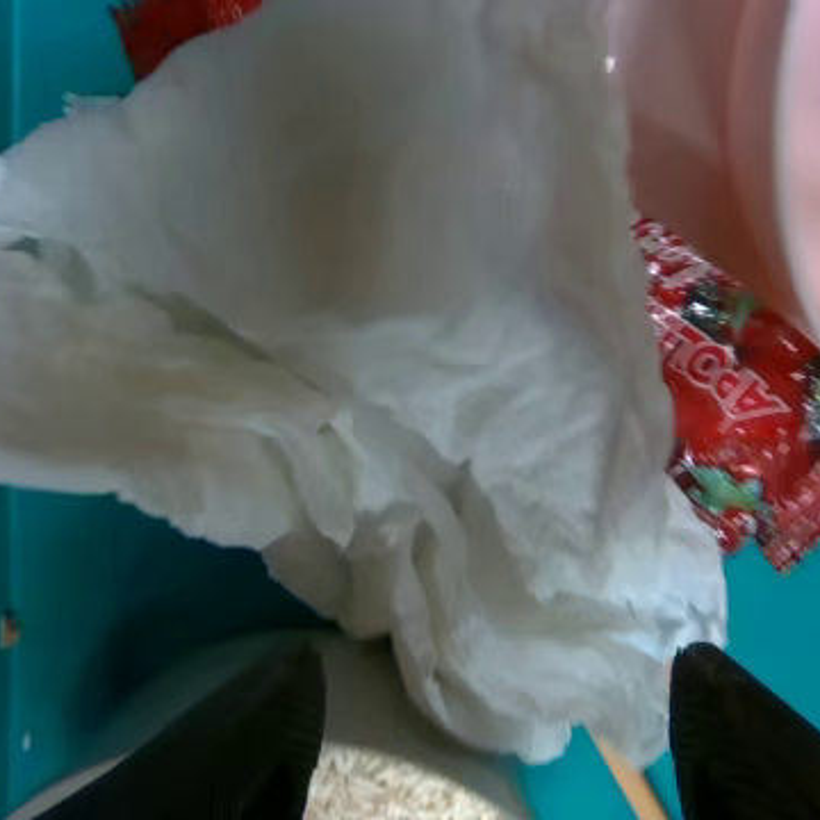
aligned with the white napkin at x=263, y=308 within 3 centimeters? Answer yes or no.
No.
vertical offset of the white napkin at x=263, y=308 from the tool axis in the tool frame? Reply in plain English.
The TCP, moving up or down in gripper coordinates to center on the white napkin at x=263, y=308, needs to go 1.5 inches up.
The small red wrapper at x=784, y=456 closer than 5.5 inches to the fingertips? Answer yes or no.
Yes.
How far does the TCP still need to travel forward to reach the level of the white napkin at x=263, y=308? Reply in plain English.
Only counting the approach direction, the white napkin at x=263, y=308 is forward of the fingertip plane by 1.3 inches.
